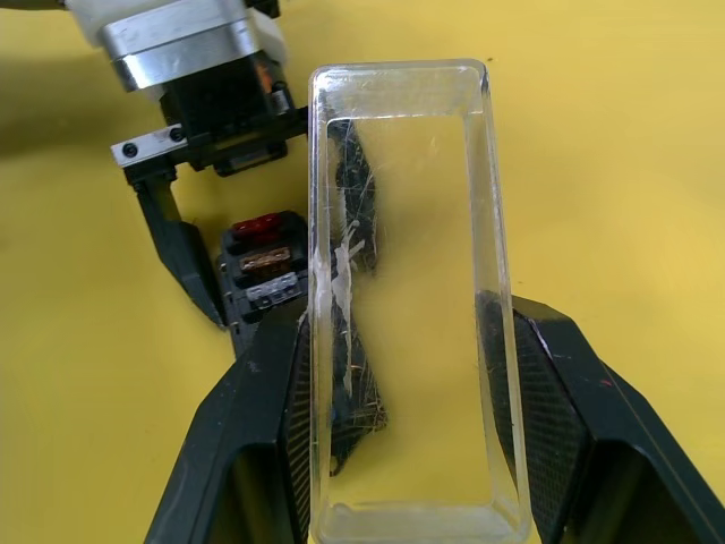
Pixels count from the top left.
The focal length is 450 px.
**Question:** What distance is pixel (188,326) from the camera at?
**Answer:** I'd estimate 192 millimetres.

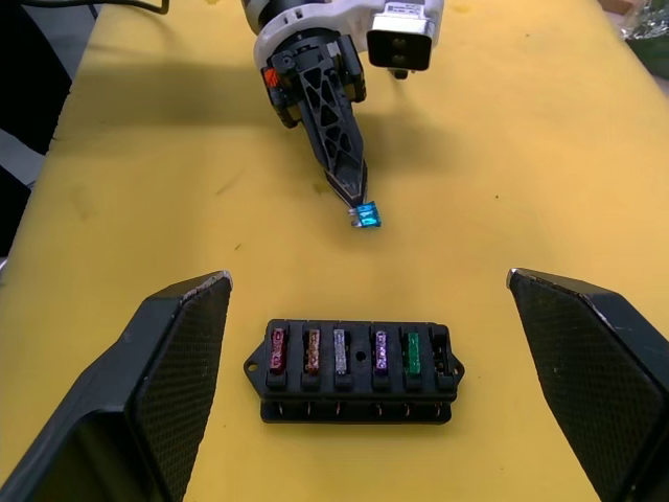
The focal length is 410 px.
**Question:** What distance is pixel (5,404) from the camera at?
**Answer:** I'd estimate 188 millimetres.

